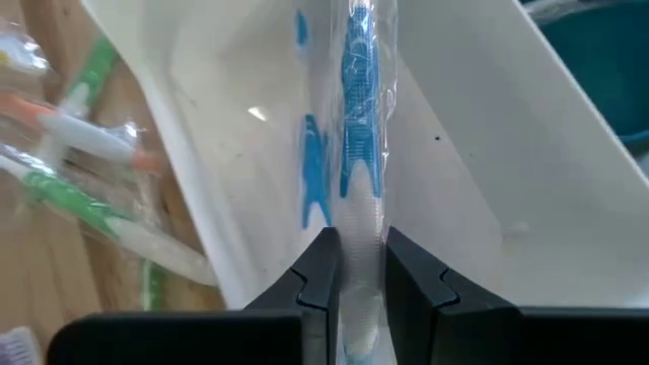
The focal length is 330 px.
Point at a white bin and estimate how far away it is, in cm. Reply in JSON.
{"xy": [510, 202], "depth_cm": 17.1}
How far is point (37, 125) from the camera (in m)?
0.177
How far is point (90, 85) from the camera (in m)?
0.189
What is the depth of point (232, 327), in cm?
3.5
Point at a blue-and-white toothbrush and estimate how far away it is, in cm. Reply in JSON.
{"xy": [359, 208], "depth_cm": 9.8}
